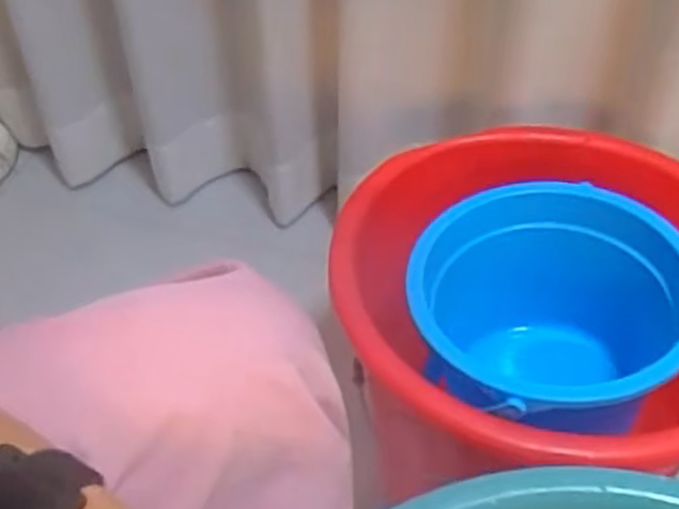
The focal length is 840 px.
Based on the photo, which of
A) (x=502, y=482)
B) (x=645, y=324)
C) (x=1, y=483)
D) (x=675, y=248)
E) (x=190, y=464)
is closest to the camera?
(x=1, y=483)

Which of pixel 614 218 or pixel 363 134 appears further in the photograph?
pixel 363 134

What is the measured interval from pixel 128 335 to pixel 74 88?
0.782 m

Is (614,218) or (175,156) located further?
(175,156)

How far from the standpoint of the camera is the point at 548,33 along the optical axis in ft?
3.259

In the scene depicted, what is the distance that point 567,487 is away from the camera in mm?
412

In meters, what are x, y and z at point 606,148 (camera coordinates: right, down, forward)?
(0.232, -0.092, 0.721)

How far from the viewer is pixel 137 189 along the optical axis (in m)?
1.109

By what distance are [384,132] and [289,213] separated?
0.619 ft

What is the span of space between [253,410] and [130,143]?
2.747 ft

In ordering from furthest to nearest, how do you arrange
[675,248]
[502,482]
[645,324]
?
[645,324] > [675,248] > [502,482]

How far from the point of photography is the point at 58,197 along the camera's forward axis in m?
1.113

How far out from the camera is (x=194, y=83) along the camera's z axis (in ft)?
3.436

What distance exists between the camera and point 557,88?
1.057 m

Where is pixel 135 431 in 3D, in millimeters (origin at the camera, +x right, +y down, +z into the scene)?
(-81, 71, 338)

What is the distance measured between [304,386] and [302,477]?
0.045 metres

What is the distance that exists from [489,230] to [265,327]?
350mm

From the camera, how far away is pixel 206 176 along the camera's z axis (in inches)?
43.79

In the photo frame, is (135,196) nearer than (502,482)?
No

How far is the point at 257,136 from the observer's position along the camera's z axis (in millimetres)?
1078

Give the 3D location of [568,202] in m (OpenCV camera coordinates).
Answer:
(0.179, -0.041, 0.653)

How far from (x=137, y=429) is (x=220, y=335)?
5.1 cm

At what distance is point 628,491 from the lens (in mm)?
411
